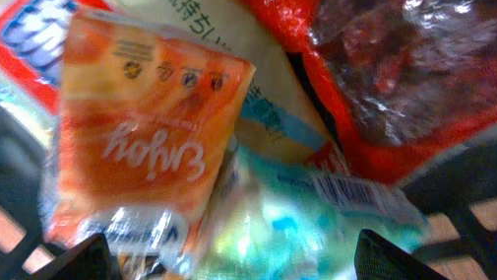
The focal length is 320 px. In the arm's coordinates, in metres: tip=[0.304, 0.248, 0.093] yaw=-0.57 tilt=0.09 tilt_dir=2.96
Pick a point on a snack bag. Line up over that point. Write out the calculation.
Snack bag: pixel (154, 89)
Going straight down, the gripper lands at: (233, 233)
Error right in the image ≈ -0.022 m
Error up in the image ≈ 0.045 m
Image right, in the arm's axes = (cos(yaw), sin(yaw)) = (cos(-0.57), sin(-0.57)) = (0.842, -0.540)
Image up, in the arm's axes = (-sin(yaw), cos(yaw)) = (0.540, 0.842)
Move = error right × image right + error up × image up = -0.022 × (0.842, -0.540) + 0.045 × (0.540, 0.842) = (0.006, 0.050) m
Goal = tip + move = (0.304, 0.248) + (0.006, 0.050) = (0.310, 0.298) m
Length of the move = √(0.006² + 0.050²) = 0.050 m
Already lined up (within 0.02 m)? 0.050 ≥ 0.02, so no
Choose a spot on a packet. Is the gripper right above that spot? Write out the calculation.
Packet: pixel (289, 214)
Going straight down, the gripper lands at: (233, 233)
Error right in the image ≈ 0.017 m
Error up in the image ≈ 0.006 m
Image right, in the arm's axes = (cos(yaw), sin(yaw)) = (cos(-0.57), sin(-0.57)) = (0.842, -0.540)
Image up, in the arm's axes = (-sin(yaw), cos(yaw)) = (0.540, 0.842)
Move = error right × image right + error up × image up = 0.017 × (0.842, -0.540) + 0.006 × (0.540, 0.842) = (0.018, -0.004) m
Goal = tip + move = (0.304, 0.248) + (0.018, -0.004) = (0.322, 0.244) m
Length of the move = √(0.018² + (-0.004)²) = 0.018 m
Lined up (within 0.02 m)? 0.018 < 0.02, so yes
